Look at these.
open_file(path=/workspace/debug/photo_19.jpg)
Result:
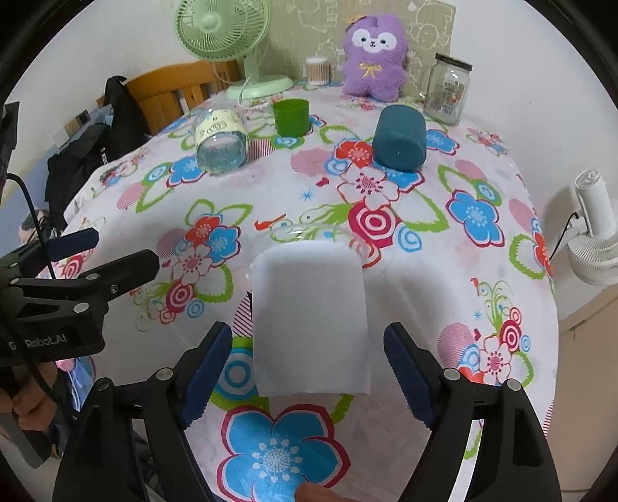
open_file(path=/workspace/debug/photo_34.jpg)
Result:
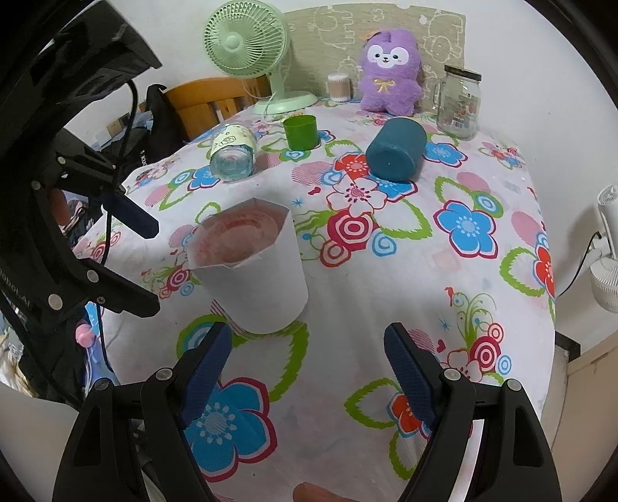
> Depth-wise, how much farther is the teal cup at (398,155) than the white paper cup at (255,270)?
Around 11.5 centimeters.
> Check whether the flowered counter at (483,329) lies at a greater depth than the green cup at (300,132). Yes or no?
No.
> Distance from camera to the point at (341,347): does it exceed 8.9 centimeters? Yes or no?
Yes.
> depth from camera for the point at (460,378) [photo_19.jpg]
Around 6.6 centimeters.
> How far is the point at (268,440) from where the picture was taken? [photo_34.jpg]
Around 12.6 centimeters.
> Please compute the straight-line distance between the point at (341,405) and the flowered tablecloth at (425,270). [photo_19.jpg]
Around 12.4 centimeters.
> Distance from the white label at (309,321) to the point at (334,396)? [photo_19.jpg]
Around 6.8 centimeters.
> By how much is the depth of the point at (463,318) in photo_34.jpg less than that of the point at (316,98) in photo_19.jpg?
24.5 centimeters.
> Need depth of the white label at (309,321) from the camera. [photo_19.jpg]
Around 10.9 centimeters.
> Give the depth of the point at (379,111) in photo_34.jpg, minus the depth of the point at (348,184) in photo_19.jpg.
18.8 centimeters.
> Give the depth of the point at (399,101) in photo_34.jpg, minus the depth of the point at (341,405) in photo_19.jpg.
24.7 centimeters.
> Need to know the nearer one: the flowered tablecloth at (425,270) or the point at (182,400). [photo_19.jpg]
The point at (182,400).
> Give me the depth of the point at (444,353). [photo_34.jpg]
Around 14.4 centimeters.
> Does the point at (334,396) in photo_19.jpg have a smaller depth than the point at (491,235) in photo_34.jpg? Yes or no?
Yes.
